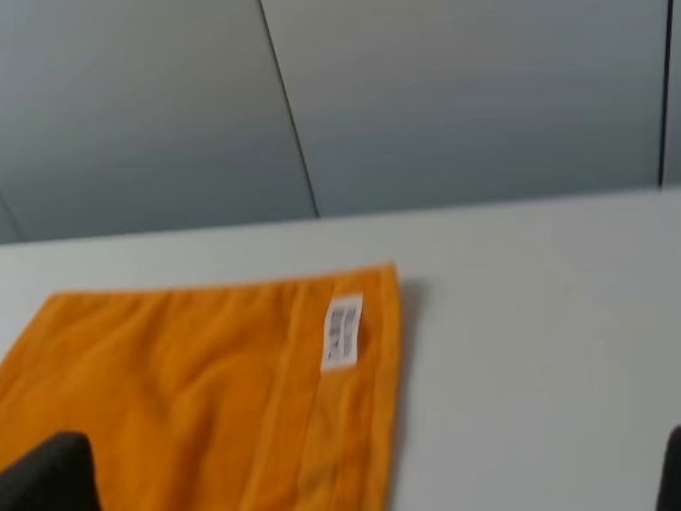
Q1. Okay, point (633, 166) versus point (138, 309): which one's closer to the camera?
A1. I'd say point (138, 309).

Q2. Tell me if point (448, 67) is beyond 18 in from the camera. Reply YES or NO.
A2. YES

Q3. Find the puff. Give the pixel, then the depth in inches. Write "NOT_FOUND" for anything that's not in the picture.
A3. NOT_FOUND

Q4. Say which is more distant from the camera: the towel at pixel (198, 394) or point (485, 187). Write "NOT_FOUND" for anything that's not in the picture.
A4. Looks like point (485, 187).

